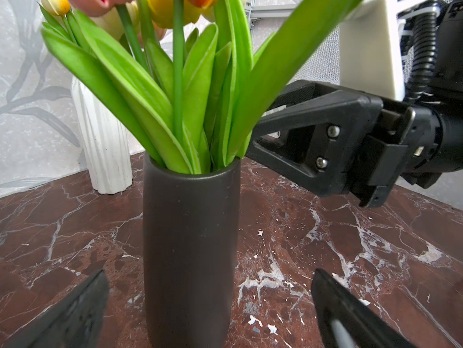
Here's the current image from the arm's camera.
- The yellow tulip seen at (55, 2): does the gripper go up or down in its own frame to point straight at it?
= up
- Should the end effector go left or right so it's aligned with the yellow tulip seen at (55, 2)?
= left
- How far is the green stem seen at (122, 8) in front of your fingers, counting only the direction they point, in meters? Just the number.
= 0.048
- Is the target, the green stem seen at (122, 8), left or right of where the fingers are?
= left
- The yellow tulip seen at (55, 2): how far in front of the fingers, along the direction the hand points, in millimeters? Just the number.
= 272
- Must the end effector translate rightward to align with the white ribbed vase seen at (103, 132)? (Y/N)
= N
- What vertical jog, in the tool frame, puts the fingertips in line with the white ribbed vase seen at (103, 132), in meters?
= 0.031 down
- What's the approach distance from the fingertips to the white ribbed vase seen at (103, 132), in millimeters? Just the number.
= 298
